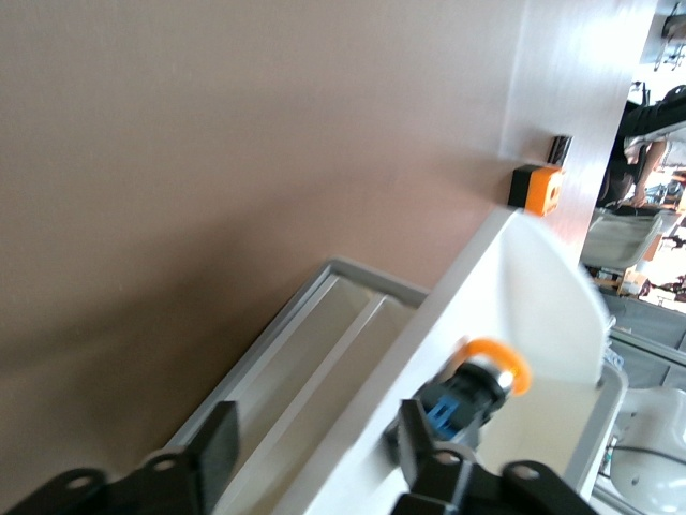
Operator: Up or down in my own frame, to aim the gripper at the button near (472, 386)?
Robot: down
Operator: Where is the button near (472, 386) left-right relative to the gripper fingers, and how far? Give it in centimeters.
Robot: right 8.8 cm
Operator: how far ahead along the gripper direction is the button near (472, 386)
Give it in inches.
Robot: 3.6 in
